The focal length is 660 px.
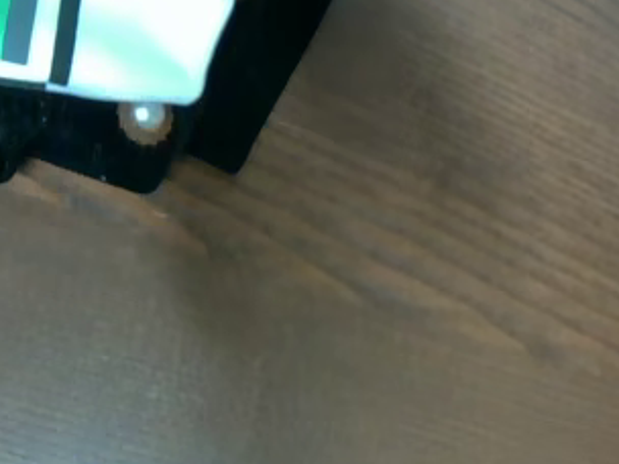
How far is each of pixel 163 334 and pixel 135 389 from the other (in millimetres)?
25

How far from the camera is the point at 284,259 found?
305 millimetres

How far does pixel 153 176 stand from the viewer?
27.7 centimetres

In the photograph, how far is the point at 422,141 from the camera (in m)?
0.329

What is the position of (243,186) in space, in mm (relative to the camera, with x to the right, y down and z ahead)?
(-29, -20, 308)

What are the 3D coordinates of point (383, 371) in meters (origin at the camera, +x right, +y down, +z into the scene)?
(0.035, 0.065, 0.303)

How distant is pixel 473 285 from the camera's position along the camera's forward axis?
31.9 cm

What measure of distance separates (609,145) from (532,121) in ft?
0.161

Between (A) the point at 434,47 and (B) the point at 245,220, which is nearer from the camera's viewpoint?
(B) the point at 245,220

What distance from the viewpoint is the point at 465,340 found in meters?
0.313

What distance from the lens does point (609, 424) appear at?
31.9 centimetres

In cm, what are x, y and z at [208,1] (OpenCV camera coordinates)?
(-3.3, -7.9, 23.7)

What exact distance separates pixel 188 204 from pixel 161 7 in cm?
9.1

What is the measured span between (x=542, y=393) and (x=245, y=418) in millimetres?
146

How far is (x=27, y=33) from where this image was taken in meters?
0.224

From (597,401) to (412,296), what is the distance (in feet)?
0.374

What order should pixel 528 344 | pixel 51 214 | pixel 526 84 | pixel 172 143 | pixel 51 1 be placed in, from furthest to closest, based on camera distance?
pixel 526 84
pixel 528 344
pixel 51 214
pixel 172 143
pixel 51 1

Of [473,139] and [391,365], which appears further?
[473,139]

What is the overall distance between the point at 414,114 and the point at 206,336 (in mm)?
147

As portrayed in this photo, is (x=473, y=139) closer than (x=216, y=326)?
No

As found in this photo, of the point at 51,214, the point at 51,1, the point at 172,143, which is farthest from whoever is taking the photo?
the point at 51,214

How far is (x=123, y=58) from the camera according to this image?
23.5 cm

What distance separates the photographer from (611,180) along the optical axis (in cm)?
34.7
